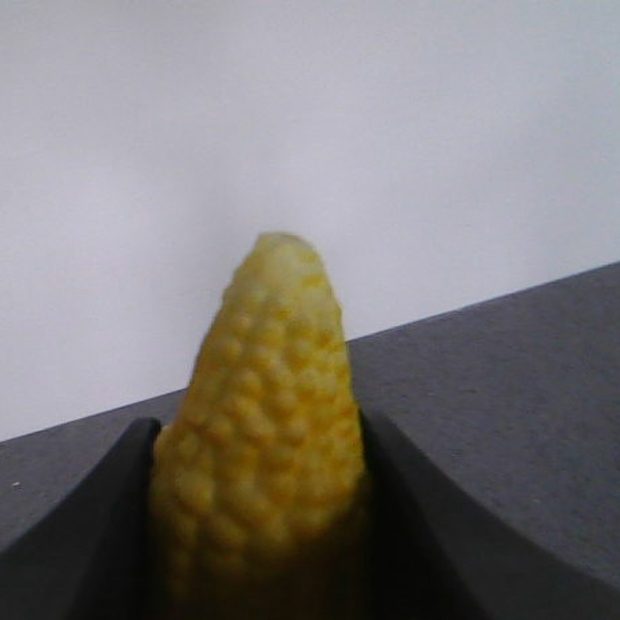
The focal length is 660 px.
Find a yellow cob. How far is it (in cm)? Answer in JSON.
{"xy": [259, 477], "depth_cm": 9.1}
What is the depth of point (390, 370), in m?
0.604
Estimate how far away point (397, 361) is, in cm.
61.0
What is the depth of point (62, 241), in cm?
48.3
